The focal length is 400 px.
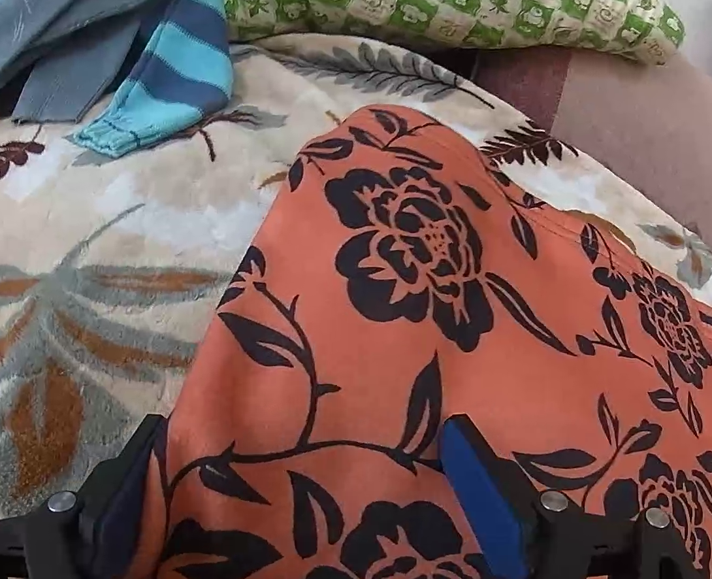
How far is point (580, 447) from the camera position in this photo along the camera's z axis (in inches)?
4.59

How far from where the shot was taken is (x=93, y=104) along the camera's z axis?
26.1cm

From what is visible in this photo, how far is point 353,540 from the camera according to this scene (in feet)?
0.293

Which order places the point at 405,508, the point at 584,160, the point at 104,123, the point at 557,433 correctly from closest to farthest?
the point at 405,508 → the point at 557,433 → the point at 104,123 → the point at 584,160

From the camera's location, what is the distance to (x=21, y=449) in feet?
0.299

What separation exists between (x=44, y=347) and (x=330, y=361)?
0.373ft

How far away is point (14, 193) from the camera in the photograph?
0.181 m

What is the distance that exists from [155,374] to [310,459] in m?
0.070

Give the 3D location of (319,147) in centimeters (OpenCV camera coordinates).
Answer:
(-1.4, -6.1, 16.3)

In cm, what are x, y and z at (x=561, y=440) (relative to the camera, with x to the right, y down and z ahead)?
(7.2, 5.0, 11.8)

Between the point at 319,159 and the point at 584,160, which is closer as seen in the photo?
the point at 319,159

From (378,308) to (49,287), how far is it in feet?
0.466

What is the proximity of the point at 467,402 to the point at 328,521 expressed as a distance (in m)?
0.058

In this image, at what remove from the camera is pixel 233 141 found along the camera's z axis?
224mm

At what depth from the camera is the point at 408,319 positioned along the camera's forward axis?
0.421ft

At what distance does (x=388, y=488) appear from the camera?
0.100 m

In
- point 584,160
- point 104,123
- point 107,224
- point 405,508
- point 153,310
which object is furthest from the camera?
point 584,160

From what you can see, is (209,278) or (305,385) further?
(209,278)

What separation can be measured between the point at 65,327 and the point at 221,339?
0.262 ft

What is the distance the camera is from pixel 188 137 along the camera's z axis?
235 mm

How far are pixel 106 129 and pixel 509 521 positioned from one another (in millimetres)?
307

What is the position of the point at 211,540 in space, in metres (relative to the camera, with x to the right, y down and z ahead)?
(-0.033, 0.060, 0.077)

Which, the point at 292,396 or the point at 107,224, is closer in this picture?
the point at 292,396
